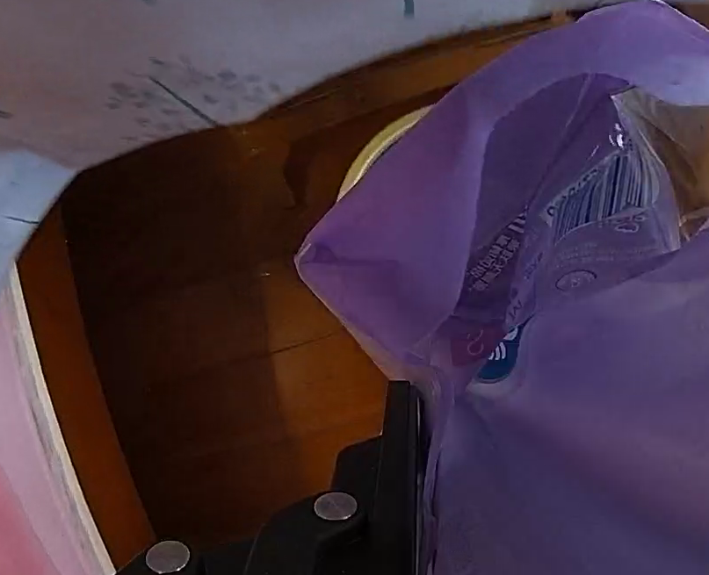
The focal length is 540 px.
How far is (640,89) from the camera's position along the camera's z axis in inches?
3.04

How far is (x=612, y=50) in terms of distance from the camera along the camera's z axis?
0.258 ft

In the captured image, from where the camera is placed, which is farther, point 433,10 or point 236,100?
point 236,100

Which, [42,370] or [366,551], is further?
[42,370]

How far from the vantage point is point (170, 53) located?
0.564 ft

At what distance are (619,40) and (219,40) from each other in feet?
0.470

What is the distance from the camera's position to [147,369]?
725mm

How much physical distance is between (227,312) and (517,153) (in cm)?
67.3

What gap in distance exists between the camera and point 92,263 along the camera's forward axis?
2.408ft

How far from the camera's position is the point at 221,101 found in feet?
0.733

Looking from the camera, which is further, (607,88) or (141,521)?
(141,521)

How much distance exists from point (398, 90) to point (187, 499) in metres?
0.614

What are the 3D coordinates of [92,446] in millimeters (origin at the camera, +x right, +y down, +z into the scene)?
(-285, 171, 517)

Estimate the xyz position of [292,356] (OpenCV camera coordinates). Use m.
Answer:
(-0.084, 0.092, 0.716)

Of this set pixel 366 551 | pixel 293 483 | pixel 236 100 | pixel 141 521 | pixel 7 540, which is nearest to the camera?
pixel 366 551

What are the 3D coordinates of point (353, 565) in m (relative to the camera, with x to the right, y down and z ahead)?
(-0.001, 0.040, 0.070)

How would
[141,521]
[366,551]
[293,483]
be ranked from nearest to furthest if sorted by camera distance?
[366,551]
[141,521]
[293,483]

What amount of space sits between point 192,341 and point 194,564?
2.249 ft

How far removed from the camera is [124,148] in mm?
240

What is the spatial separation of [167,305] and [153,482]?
26.0cm

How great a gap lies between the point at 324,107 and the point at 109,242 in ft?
1.274

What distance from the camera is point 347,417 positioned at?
710 millimetres

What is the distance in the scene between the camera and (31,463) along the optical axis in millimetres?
384
